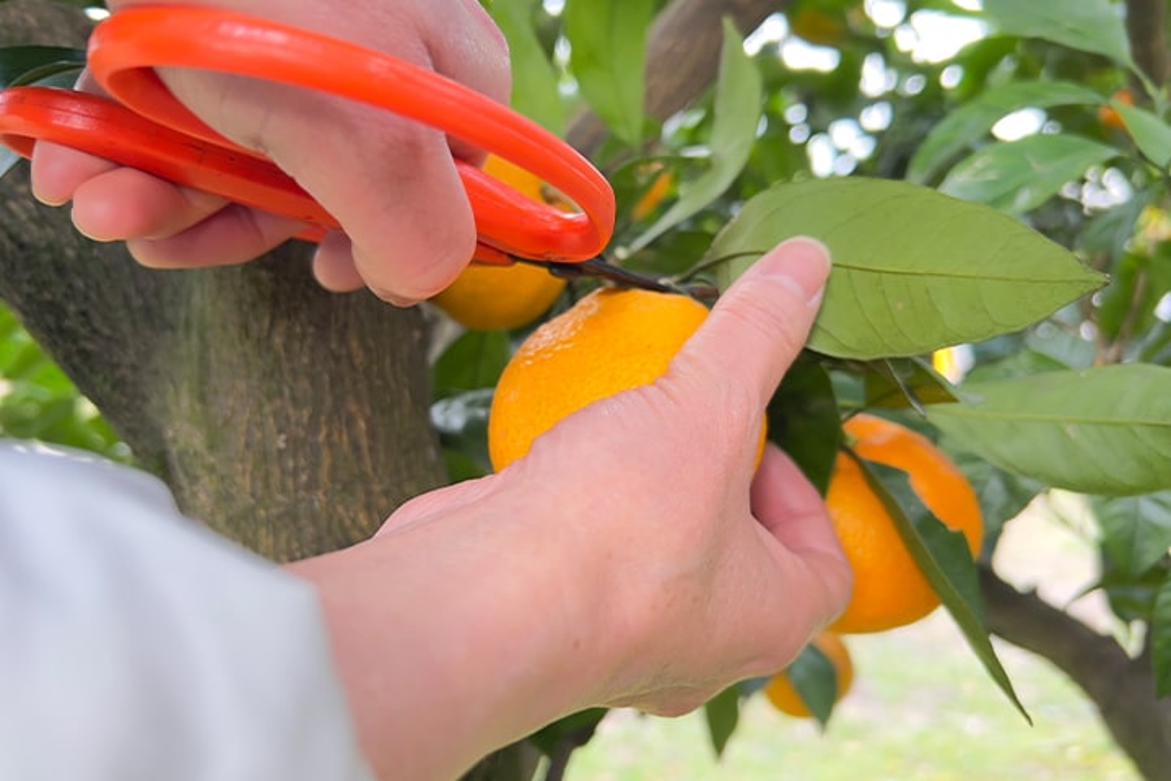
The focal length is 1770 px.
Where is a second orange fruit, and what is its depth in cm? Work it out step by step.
Location: (877, 529)
Edge pixels: (882, 630), (901, 425)
Span in the image = sqrt((901 - 882)^2 + (630 - 425)^2) = 206 px
Real span ≈ 6.7 cm
Distance from the camera = focal length * real span / span in the image = 1770 * 6.7 / 206 = 57.6 cm
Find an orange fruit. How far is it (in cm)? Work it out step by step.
Location: (586, 363)
Edge pixels: (488, 428), (690, 298)
Span in the image = sqrt((690 - 488)^2 + (428 - 298)^2) = 240 px
Real span ≈ 7.0 cm
Distance from the camera = focal length * real span / span in the image = 1770 * 7.0 / 240 = 51.6 cm
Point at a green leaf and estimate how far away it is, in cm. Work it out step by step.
Location: (908, 266)
Edge pixels: (719, 233), (1093, 288)
Span in the image = sqrt((1093 - 719)^2 + (288 - 233)^2) = 378 px
Real span ≈ 10.4 cm
Distance from the camera = focal length * real span / span in the image = 1770 * 10.4 / 378 = 48.7 cm
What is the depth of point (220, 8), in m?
0.398
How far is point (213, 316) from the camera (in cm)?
56.0
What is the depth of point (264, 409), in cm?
55.3
